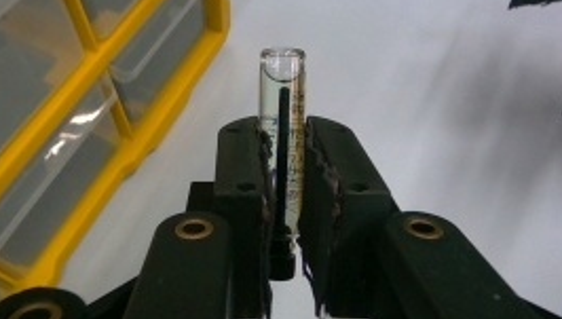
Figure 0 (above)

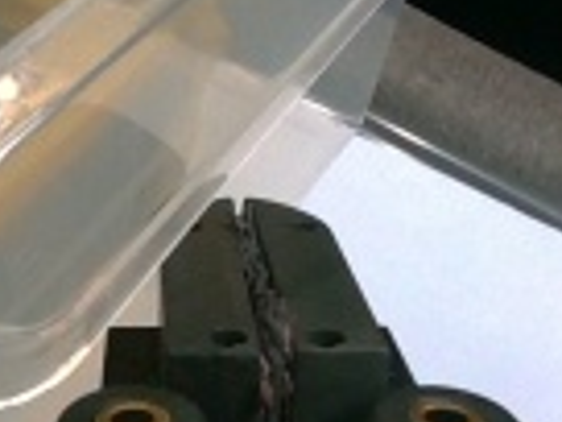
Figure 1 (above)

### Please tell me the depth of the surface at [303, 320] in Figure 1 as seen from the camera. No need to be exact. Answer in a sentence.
It's roughly 9 cm from the lens.

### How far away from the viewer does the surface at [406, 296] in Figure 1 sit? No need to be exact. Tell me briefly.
Depth: 42 cm.

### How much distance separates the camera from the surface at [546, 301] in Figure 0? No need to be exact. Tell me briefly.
About 33 cm from the camera.

